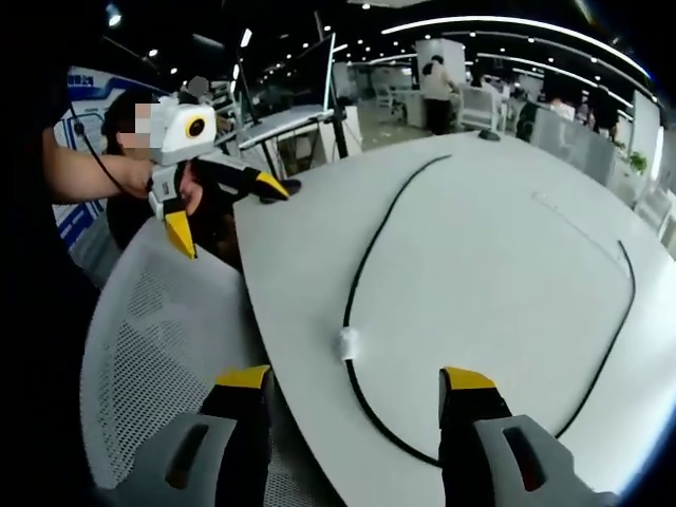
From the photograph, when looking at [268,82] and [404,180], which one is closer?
[404,180]

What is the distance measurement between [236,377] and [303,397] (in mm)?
125

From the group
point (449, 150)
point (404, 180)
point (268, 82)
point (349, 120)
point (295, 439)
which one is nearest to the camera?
point (295, 439)

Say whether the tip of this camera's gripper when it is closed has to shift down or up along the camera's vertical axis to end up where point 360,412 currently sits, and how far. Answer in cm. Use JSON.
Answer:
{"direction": "down", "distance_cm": 7.1}

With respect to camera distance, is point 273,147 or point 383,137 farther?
point 383,137

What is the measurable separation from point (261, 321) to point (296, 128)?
1.562 ft

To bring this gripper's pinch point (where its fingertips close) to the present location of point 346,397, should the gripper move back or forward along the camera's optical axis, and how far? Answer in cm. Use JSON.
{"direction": "forward", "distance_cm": 5.2}

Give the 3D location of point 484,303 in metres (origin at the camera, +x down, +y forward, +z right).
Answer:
(0.048, 0.220, 0.156)

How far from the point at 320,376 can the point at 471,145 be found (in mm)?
800

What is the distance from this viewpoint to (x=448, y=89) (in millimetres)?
2193

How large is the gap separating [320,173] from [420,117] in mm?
3614

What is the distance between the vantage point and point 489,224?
31.2cm

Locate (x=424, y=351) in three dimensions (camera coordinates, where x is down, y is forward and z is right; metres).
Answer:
(0.087, 0.198, 0.074)

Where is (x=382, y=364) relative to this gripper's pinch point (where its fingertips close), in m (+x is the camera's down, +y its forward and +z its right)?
(0.036, 0.070, 0.029)

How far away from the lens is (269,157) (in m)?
1.237

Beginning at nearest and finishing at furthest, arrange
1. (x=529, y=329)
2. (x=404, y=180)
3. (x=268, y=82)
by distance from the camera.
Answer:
(x=529, y=329), (x=404, y=180), (x=268, y=82)

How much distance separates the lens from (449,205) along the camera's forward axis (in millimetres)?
362

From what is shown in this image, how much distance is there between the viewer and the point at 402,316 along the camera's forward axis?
0.753ft

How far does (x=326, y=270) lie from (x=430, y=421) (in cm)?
21.7

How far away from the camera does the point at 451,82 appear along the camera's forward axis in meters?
2.090

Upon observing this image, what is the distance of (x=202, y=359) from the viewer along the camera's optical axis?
0.179 metres

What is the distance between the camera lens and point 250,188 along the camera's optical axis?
0.238 metres

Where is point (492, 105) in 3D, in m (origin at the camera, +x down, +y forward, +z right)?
(-1.773, 1.648, 1.631)

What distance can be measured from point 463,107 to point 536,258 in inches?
106.70

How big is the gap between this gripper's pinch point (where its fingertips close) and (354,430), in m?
0.089

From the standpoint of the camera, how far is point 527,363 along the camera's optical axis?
157 mm
